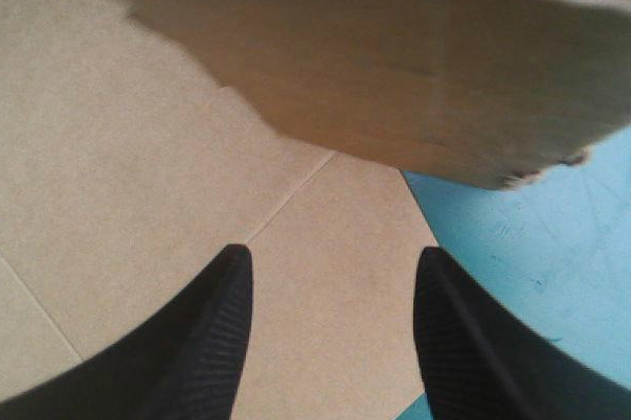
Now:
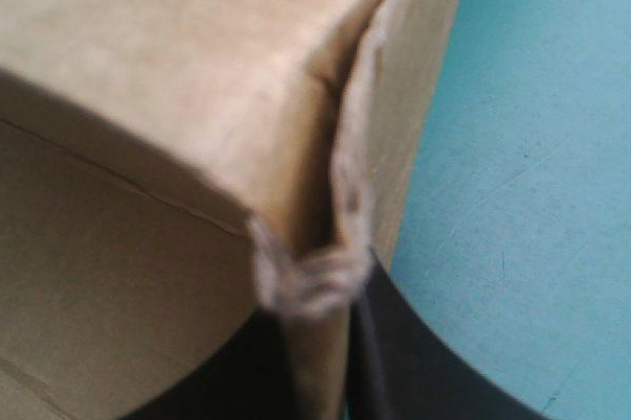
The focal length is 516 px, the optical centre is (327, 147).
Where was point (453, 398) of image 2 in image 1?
on the gripper
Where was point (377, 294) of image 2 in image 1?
on the gripper
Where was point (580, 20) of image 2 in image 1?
out of view
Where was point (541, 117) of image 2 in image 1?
out of view
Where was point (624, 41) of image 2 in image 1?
out of view
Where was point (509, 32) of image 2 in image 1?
out of view
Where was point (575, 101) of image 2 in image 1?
out of view
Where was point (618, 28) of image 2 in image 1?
out of view
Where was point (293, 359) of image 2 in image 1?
on the gripper
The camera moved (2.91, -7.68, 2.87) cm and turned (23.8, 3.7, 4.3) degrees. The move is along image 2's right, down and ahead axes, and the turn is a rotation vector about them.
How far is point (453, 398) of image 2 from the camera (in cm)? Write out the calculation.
Match in image 1: it moves with the camera, so can't triangulate
Depth by eye ≈ 6.4 cm
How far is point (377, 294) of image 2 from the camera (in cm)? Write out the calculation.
Match in image 1: it moves with the camera, so can't triangulate
Depth by eye ≈ 9.5 cm
